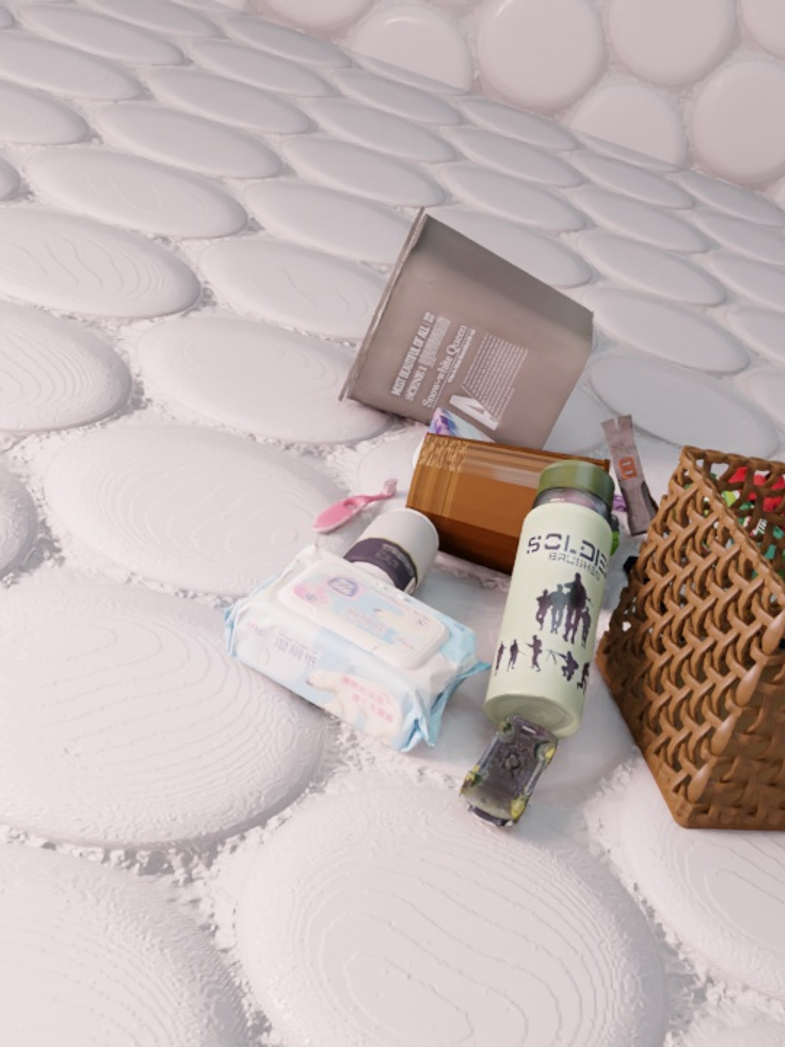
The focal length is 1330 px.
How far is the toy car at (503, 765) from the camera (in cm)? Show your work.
Opposite edges: (532, 723), (482, 818)
Physical span across the line of sight ≈ 7.8 cm
Span in the image = sqrt((532 - 482)^2 + (818 - 723)^2) = 107 px
Distance from the camera = focal length * physical span / span in the image = 1330 * 7.8 / 107 = 97.0 cm
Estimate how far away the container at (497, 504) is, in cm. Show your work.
Opposite edges: (414, 465), (532, 506)
Physical span across the line of sight ≈ 11.5 cm
Span in the image = sqrt((532 - 414)^2 + (506 - 465)^2) = 125 px
Distance from the camera = focal length * physical span / span in the image = 1330 * 11.5 / 125 = 122.4 cm
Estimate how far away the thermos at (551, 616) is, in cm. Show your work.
Opposite edges: (582, 460), (530, 723)
Physical span across the line of sight ≈ 21.5 cm
Span in the image = sqrt((582 - 530)^2 + (723 - 460)^2) = 268 px
Distance from the camera = focal length * physical span / span in the image = 1330 * 21.5 / 268 = 106.7 cm
